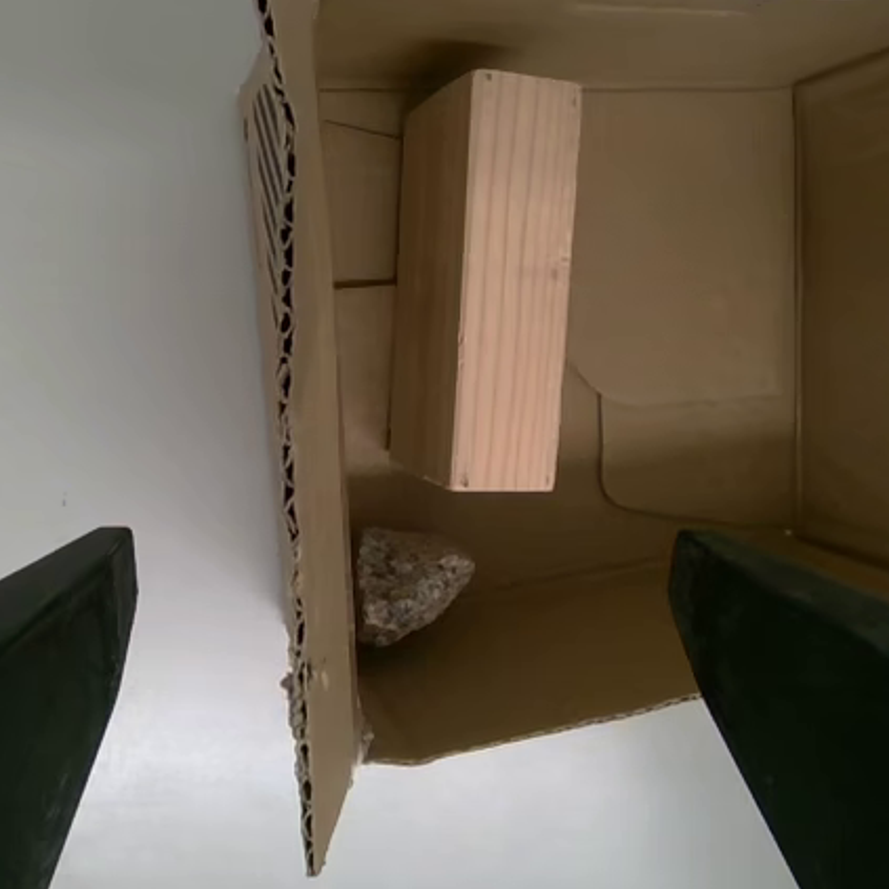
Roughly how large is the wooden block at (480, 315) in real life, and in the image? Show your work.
Actual size: about 12.2 cm
Opposite edges: (470, 487), (495, 72)
Apparent size = sqrt((495 - 470)^2 + (487 - 72)^2) = 416 px
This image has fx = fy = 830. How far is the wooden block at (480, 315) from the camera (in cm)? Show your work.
Distance = focal length * actual size / apparent size = 830 * 12.2 / 416 = 24.3 cm
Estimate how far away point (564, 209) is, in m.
0.248
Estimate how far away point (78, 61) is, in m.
0.275
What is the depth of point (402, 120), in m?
0.300
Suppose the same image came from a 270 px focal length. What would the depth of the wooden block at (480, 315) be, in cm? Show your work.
Distance = focal length * actual size / apparent size = 270 * 12.2 / 416 = 7.9 cm
